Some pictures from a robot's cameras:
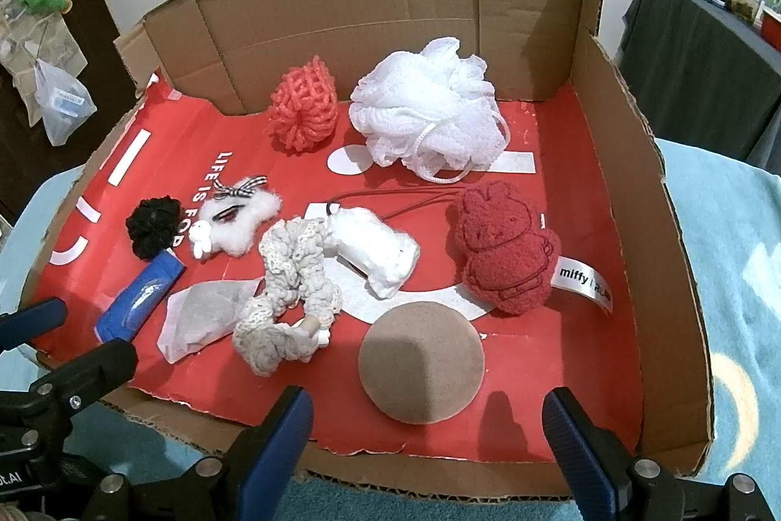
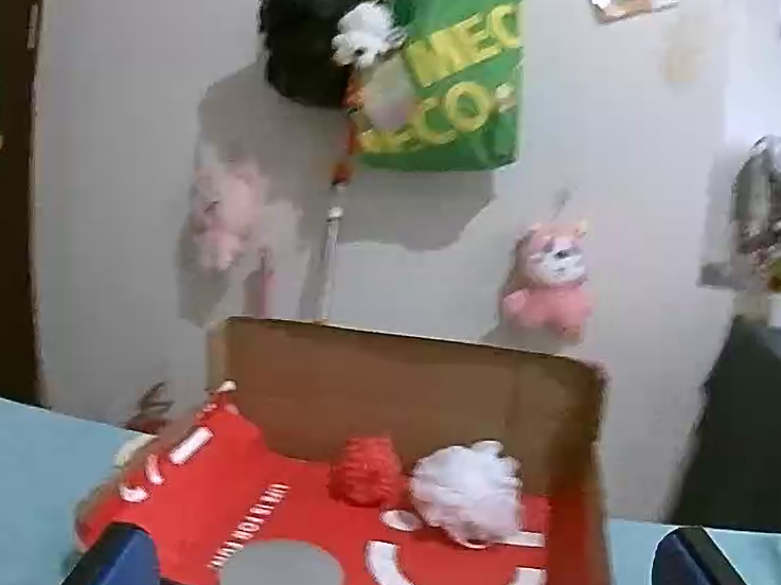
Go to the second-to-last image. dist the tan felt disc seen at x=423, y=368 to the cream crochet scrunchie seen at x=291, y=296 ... 71 mm.
